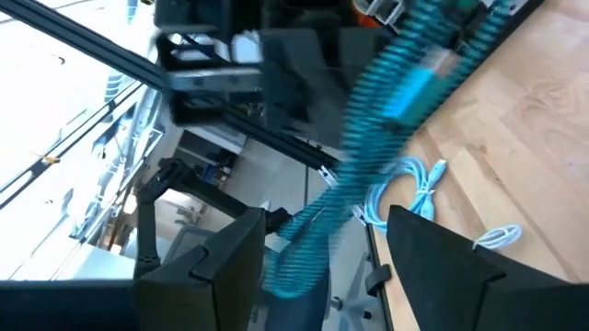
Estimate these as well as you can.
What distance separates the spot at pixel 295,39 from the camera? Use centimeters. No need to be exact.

The camera is 16 cm from the spot at pixel 295,39.

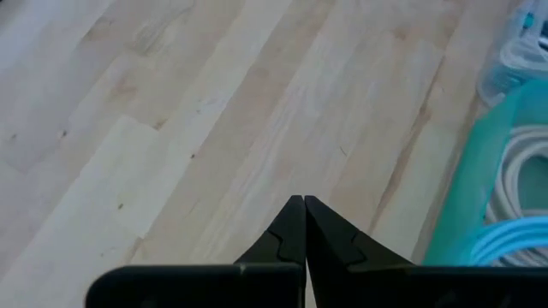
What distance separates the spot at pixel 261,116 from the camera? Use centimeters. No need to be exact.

The camera is 30 cm from the spot at pixel 261,116.

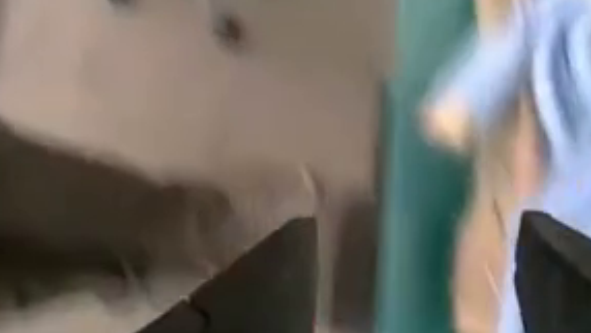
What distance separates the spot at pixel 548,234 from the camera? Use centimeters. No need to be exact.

The camera is 9 cm from the spot at pixel 548,234.

